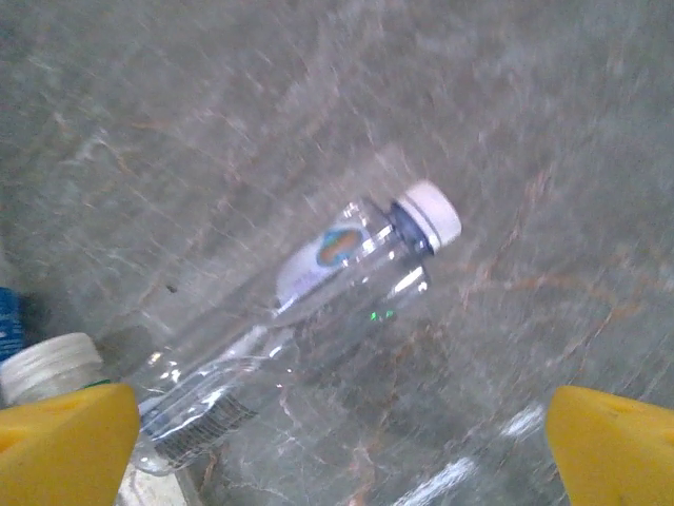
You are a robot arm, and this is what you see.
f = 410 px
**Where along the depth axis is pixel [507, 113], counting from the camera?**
23.5 cm

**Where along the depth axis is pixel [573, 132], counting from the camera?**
23.1 cm

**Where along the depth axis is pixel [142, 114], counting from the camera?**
25.1 cm

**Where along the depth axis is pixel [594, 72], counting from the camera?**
23.4 cm

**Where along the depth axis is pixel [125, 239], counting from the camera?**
24.2 cm

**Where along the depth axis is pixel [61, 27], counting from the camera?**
26.2 cm

